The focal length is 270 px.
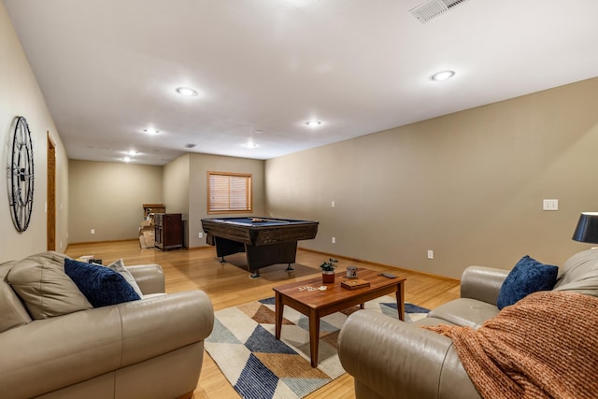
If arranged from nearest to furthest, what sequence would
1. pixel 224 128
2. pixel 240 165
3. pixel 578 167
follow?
pixel 578 167 < pixel 224 128 < pixel 240 165

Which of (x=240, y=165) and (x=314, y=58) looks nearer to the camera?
(x=314, y=58)

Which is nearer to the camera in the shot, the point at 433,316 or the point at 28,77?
the point at 433,316

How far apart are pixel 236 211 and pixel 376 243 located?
385cm

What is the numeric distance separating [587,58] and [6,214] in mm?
4688

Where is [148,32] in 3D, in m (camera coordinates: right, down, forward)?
(-1.09, -1.21, 1.96)

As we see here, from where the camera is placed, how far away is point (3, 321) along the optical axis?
1.07 m

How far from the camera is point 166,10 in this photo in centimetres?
174

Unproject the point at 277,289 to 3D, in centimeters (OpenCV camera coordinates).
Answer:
(-17, 74, 223)

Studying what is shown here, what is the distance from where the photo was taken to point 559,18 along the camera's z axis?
6.06ft

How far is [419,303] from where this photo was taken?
3039mm

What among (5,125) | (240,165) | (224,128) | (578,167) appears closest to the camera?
(5,125)

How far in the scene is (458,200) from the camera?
3.76 metres

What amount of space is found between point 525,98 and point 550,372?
11.5 feet

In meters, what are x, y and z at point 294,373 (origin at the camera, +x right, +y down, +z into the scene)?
(-0.03, 1.16, 1.81)

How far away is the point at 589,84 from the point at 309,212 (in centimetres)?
469

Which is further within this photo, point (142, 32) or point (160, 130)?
point (160, 130)

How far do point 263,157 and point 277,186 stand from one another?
87cm

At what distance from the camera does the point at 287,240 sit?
4.04m

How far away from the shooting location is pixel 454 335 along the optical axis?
3.34 feet

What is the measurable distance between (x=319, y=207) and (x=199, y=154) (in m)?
3.17

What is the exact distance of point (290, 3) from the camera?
66.0 inches

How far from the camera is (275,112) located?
12.2 feet
